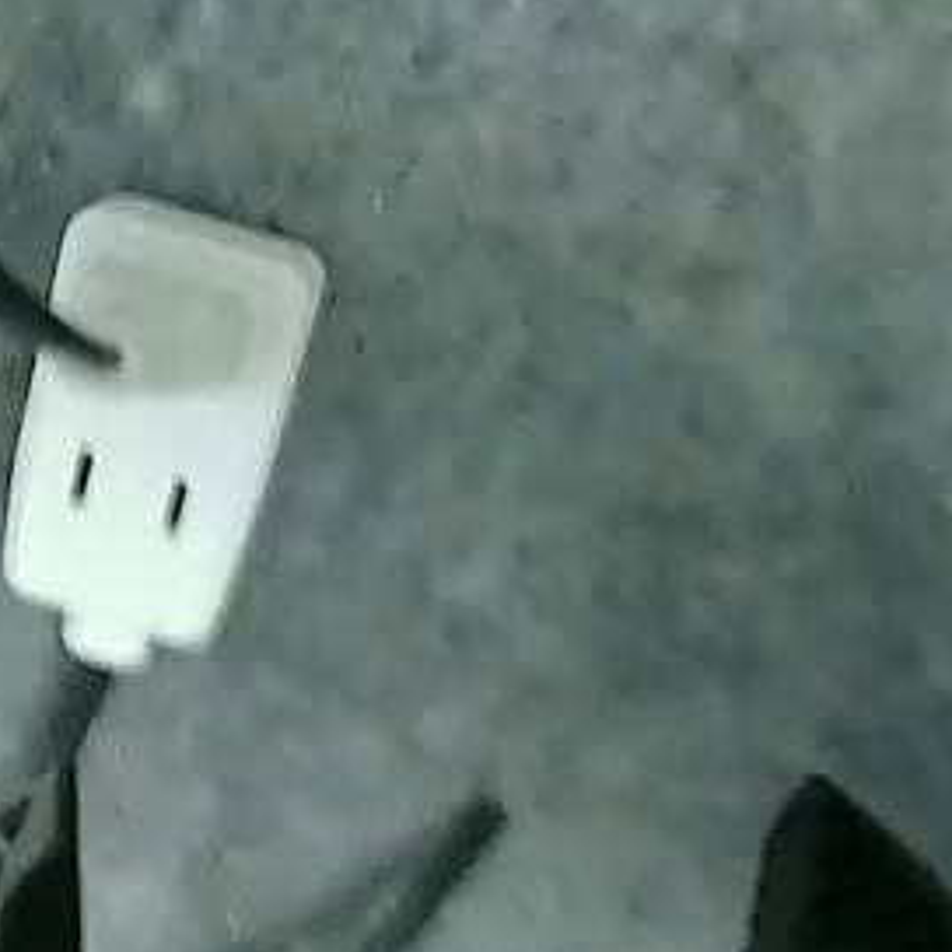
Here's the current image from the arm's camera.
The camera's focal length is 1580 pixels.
Quick one: is the white two-socket outlet block @ (141, 460) under 0.61 inches wide?
(A) No (B) Yes
-> (A)
From where this photo was taken, how far away is the white two-socket outlet block @ (141, 460)?
(A) 16.4 inches (B) 1.6 inches (C) 3.5 inches (D) 7.5 inches
-> (D)
